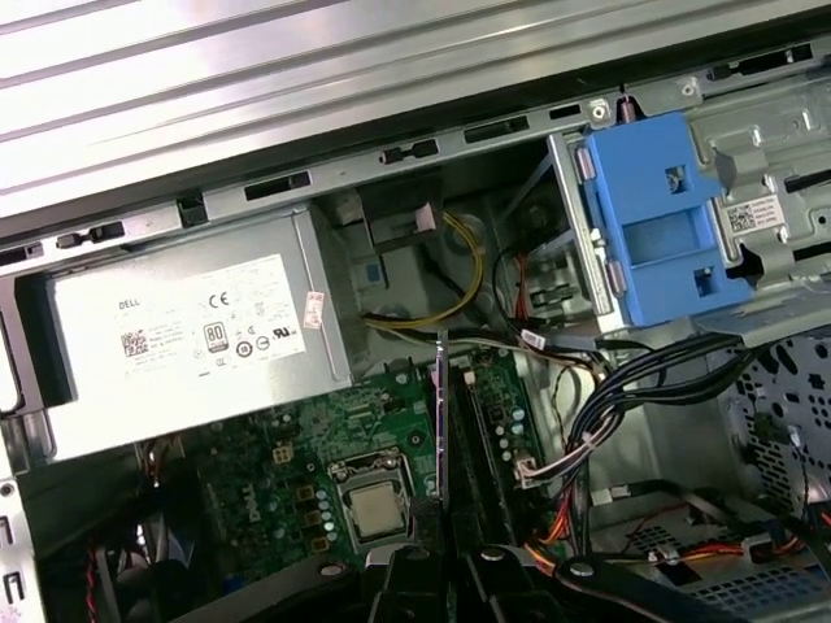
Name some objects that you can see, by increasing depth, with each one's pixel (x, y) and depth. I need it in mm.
- blue plastic drive bracket: [649, 196], 205 mm
- black cable bundle: [604, 412], 294 mm
- yellow wire: [468, 236], 312 mm
- green motherboard: [336, 473], 351 mm

